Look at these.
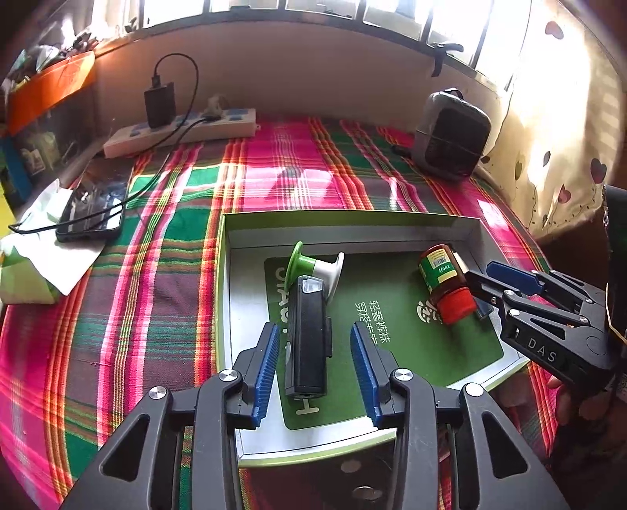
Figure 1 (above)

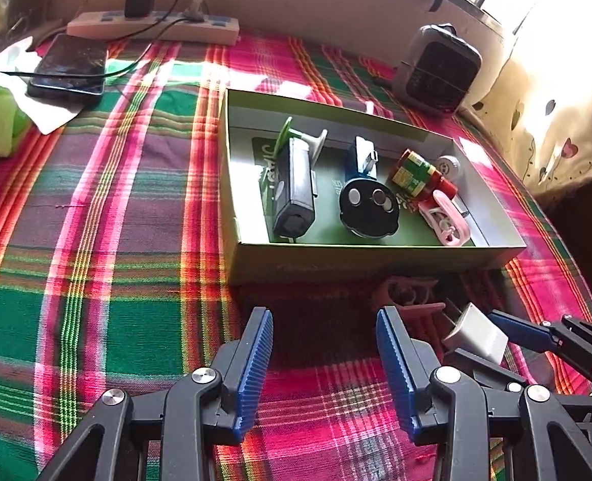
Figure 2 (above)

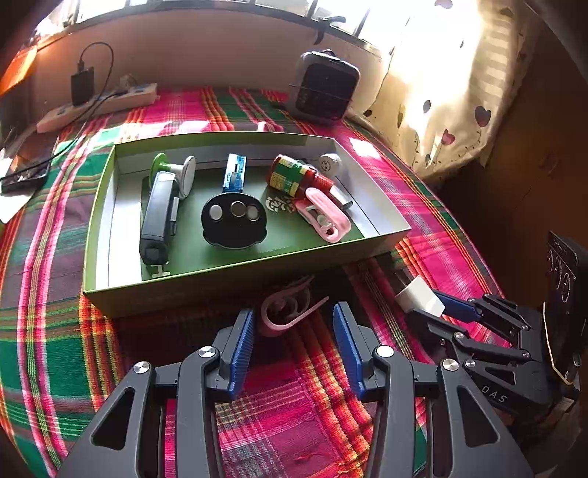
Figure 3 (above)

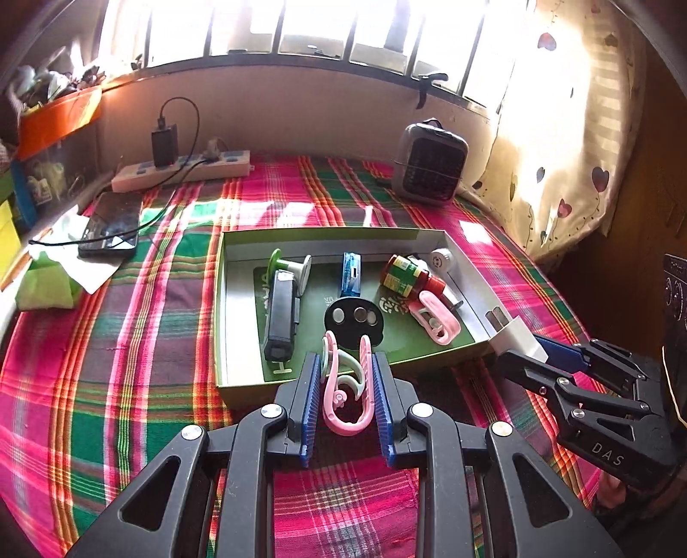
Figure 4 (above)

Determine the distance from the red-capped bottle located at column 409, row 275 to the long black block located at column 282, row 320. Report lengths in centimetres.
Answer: 11.9 cm
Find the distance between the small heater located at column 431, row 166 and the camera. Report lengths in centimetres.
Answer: 37.8 cm
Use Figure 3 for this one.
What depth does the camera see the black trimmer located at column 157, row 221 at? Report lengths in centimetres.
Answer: 12.0 cm
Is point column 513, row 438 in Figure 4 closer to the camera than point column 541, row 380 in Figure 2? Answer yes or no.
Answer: Yes
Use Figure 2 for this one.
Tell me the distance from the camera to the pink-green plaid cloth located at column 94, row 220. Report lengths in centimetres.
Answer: 15.6 cm
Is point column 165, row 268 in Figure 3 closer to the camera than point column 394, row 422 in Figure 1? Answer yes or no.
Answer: No
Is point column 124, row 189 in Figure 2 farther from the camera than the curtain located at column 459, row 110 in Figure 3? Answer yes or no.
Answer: No
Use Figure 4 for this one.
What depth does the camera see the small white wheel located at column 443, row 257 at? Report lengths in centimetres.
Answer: 27.0 cm
